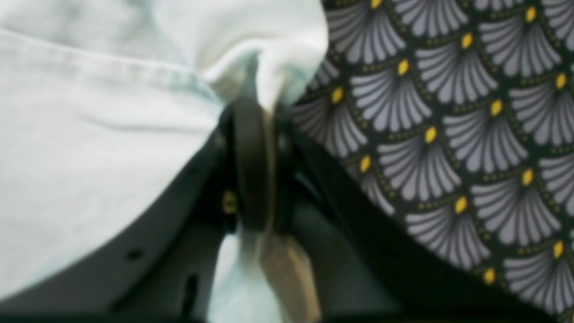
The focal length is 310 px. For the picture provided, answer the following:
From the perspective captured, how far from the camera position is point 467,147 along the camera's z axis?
0.395 feet

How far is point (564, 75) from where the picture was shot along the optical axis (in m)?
0.123

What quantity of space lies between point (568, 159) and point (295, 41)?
0.112m

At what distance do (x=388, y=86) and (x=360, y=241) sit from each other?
0.251ft

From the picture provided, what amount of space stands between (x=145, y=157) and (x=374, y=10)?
10.7cm

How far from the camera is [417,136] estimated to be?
0.120 metres

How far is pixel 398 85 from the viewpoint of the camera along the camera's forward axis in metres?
0.120

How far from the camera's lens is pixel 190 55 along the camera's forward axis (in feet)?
0.367

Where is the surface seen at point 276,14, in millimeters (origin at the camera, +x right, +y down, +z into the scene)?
(-4, -54, 111)

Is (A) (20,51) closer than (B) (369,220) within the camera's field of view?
No

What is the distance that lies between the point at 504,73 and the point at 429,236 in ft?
0.226

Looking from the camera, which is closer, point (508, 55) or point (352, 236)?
point (352, 236)

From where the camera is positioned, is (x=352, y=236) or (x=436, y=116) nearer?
(x=352, y=236)

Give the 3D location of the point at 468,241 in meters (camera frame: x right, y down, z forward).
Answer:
(0.067, 0.030, 0.120)

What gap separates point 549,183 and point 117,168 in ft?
0.543

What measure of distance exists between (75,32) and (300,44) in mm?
90

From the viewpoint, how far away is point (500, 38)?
0.402 ft

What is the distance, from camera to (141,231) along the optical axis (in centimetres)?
6.2

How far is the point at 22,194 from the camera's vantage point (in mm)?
115

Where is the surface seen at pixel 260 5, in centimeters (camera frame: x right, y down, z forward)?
(-1.0, -5.7, 11.0)

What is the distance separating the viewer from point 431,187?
4.70 inches
